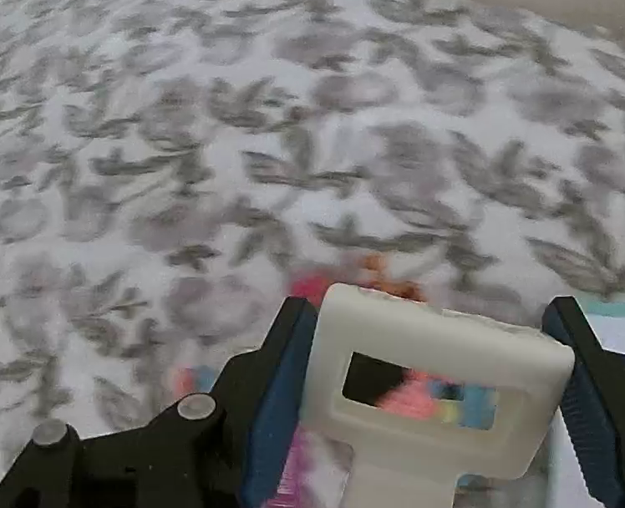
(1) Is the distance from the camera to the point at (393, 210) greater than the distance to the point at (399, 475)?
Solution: yes
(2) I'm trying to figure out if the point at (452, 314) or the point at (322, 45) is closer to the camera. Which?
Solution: the point at (452, 314)
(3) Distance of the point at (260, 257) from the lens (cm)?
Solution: about 32.9 cm
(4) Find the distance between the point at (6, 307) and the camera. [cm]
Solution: about 34.7 cm
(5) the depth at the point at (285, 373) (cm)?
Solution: about 9.3 cm
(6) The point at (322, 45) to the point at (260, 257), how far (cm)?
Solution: about 20.1 cm
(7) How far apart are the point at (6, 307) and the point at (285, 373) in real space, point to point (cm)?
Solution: about 34.7 cm
